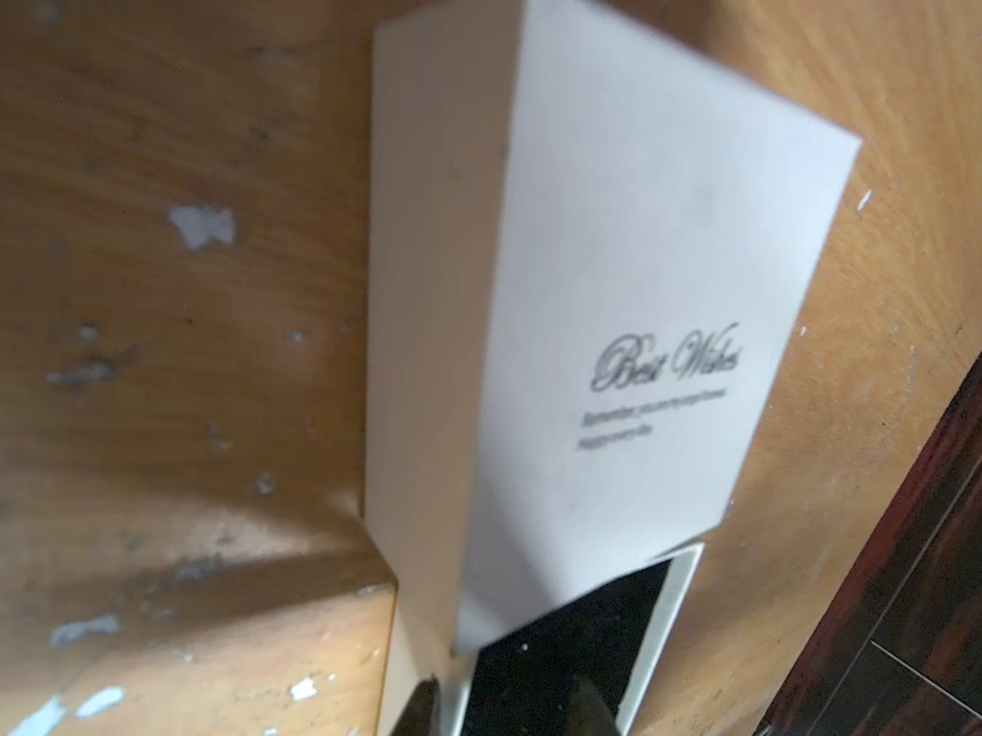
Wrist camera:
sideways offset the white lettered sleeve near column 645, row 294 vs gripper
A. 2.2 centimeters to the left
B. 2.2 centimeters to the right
B. 2.2 centimeters to the right
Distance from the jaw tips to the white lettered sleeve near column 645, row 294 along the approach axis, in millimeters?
6 millimeters
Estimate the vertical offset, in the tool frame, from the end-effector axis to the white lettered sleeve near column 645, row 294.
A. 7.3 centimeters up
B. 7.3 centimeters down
A. 7.3 centimeters up
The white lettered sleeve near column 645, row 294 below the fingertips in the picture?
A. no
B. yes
A. no
